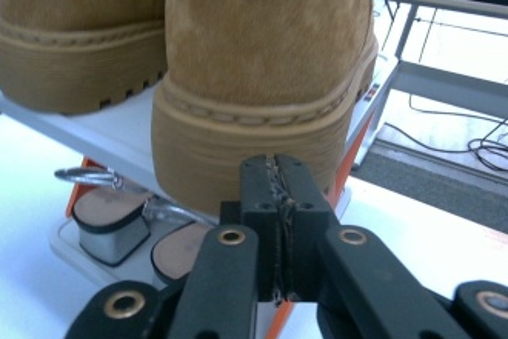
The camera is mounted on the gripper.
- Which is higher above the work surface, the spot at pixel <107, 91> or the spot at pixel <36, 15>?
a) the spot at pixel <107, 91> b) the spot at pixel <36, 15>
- b
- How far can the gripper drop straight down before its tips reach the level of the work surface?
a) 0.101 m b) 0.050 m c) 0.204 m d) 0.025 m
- c
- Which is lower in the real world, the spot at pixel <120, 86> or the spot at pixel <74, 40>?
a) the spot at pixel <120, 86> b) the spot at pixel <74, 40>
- a
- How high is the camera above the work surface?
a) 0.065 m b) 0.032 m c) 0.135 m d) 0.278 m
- d
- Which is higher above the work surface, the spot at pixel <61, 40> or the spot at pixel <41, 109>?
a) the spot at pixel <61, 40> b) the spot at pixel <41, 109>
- a
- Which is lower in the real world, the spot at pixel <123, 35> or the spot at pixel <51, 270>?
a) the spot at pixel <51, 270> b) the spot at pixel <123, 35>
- a
